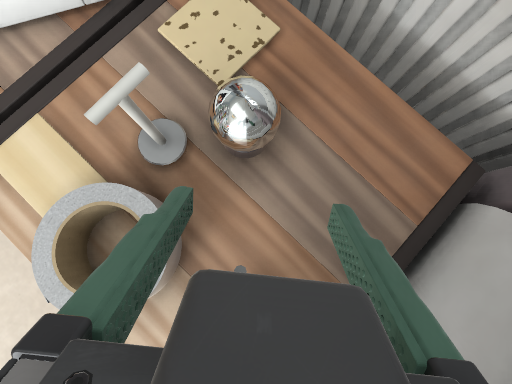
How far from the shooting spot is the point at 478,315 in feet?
0.800

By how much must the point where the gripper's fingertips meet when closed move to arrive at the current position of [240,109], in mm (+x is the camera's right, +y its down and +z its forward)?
(-16, -74, 55)

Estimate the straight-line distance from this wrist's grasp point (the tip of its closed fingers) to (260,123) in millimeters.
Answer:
89

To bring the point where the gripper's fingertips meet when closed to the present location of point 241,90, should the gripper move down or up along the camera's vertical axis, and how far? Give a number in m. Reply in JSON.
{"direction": "up", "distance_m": 0.090}

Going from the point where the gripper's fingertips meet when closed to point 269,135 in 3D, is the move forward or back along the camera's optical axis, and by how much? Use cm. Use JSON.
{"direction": "forward", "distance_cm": 7.6}

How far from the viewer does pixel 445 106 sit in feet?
1.375

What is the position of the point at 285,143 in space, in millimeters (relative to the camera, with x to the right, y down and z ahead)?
(32, -53, 310)

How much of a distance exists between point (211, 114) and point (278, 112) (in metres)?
0.057

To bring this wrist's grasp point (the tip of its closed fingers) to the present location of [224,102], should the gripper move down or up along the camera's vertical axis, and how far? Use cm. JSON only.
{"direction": "up", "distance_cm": 8.1}

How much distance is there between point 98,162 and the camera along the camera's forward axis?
30.1 cm

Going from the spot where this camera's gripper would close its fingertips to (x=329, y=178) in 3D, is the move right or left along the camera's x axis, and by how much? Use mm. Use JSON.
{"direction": "right", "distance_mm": 76}

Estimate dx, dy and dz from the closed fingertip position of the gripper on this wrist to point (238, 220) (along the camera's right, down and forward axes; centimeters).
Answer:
(-2.2, 2.0, 12.8)

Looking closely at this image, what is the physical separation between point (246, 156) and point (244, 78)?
0.279ft

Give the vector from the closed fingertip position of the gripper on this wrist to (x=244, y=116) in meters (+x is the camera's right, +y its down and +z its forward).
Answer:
(-0.013, -0.069, 0.056)

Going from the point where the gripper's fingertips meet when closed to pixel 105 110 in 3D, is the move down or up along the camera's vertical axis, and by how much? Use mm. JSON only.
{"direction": "up", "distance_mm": 65}

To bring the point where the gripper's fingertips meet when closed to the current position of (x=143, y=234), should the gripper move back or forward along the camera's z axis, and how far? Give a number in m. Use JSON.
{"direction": "back", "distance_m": 0.056}

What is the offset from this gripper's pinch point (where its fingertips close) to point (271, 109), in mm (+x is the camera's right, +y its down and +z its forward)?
(9, -77, 64)

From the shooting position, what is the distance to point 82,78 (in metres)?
0.314

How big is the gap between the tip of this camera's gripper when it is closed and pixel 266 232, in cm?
13.2

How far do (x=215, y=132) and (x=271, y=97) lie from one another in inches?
2.20
